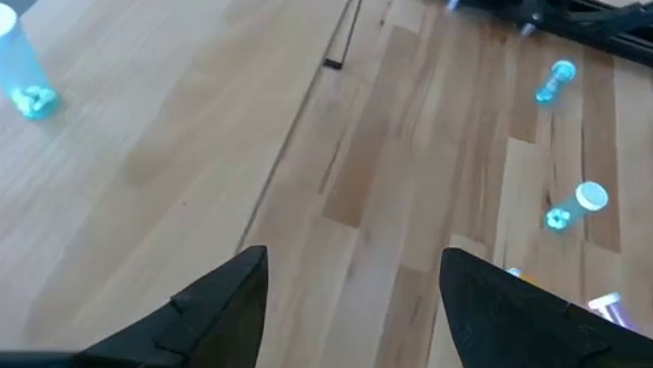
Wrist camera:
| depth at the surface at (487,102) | 515 mm |
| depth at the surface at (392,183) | 442 mm |
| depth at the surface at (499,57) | 557 mm |
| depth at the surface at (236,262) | 93 mm |
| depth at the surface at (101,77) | 271 mm |
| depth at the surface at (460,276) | 95 mm |
